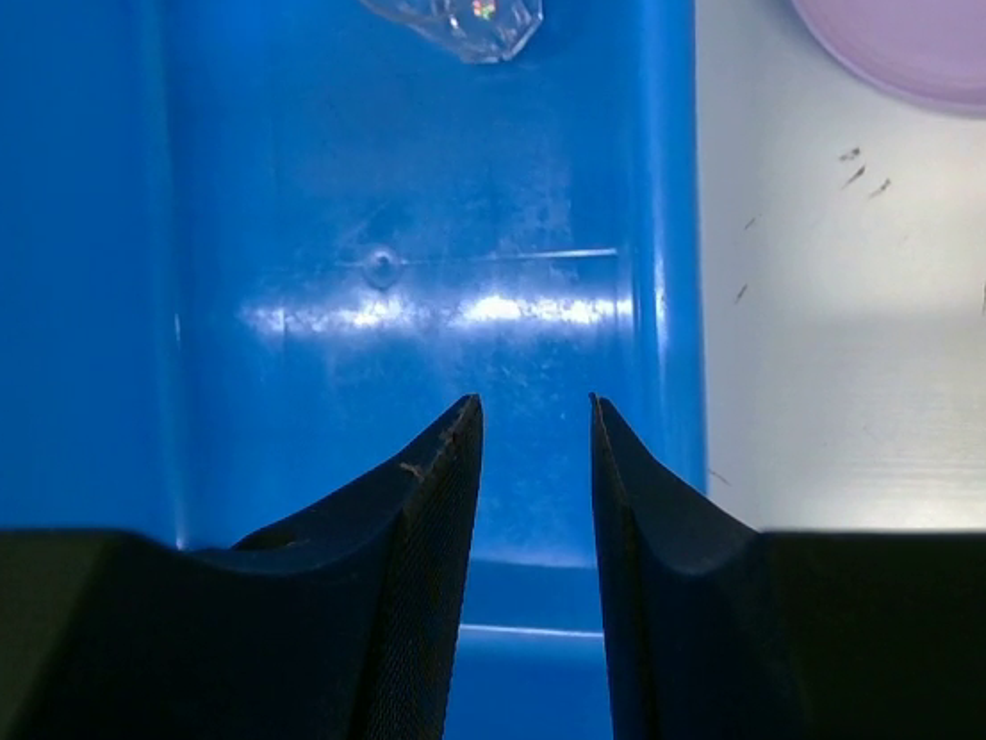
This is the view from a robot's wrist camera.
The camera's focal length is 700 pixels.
Tell me which way, left or right, the TCP should go for the round pink plastic plate at <967, 6>.

Right.

What's the spacing between the jaw tips and the plastic bin at <273, 229>? [mm]

331 mm.

In the approach direction, what's the distance between the fingertips and the round pink plastic plate at <967, 6>? [mm]

252 mm.

